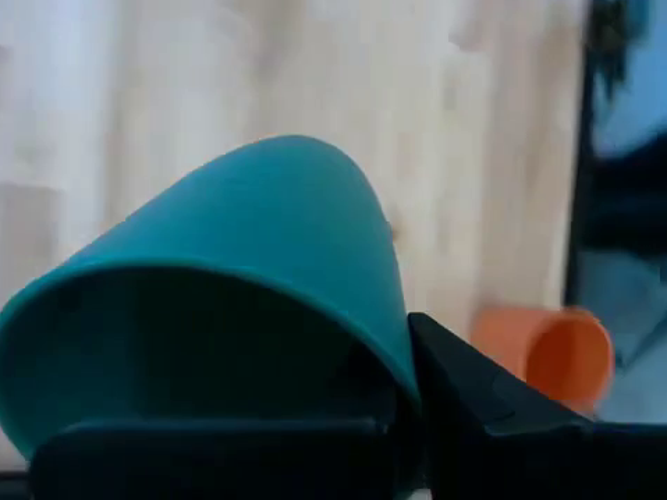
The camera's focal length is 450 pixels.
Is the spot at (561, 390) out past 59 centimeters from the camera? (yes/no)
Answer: no
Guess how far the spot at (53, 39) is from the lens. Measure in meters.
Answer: 0.346 meters
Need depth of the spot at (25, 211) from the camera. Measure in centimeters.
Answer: 34.7 centimeters
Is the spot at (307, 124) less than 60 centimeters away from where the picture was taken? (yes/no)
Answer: yes
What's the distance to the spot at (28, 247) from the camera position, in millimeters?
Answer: 348 millimeters
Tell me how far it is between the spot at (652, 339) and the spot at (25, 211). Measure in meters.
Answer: 1.336 meters
